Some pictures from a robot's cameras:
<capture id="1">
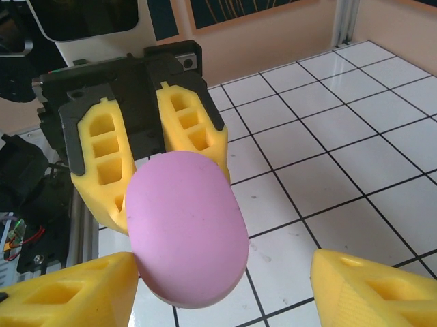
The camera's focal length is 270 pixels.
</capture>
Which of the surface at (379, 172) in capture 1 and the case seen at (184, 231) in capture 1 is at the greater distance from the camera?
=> the surface at (379, 172) in capture 1
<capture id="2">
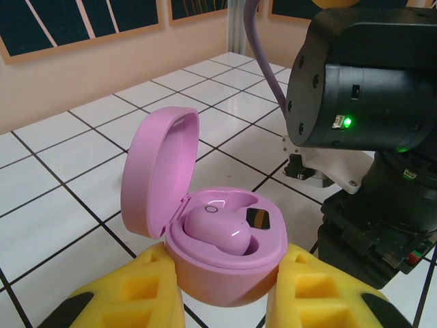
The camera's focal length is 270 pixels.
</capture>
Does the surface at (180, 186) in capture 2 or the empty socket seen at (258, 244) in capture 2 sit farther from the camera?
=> the surface at (180, 186) in capture 2
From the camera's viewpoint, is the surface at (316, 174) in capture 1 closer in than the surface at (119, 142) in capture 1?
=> nope
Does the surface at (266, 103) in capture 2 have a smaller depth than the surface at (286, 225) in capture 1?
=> nope
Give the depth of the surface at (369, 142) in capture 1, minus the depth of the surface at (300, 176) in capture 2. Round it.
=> 0.21 m
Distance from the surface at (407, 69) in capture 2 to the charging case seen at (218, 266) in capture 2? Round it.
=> 0.12 m
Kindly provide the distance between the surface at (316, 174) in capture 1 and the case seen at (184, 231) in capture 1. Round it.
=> 0.38 m
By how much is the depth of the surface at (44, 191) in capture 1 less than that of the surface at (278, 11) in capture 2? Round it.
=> 0.30 m
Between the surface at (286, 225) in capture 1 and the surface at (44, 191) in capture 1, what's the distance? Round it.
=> 0.37 m
